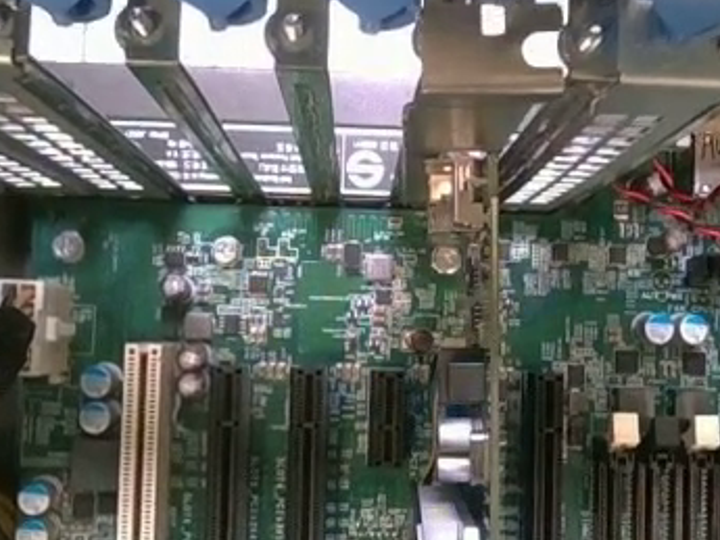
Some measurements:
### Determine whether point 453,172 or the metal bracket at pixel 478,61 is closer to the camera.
metal bracket at pixel 478,61

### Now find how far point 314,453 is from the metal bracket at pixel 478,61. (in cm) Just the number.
12.9

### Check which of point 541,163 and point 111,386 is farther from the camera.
point 111,386

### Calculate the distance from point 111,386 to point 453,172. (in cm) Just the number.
10.7

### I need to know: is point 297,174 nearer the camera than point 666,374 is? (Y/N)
Y.

